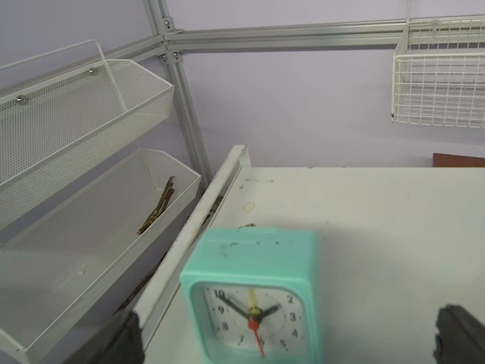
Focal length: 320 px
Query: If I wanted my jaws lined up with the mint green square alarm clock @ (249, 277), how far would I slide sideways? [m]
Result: left: 0.016 m
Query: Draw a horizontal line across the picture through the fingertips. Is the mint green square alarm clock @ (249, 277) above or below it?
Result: above
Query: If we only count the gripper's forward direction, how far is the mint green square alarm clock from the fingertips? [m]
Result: 0.032 m
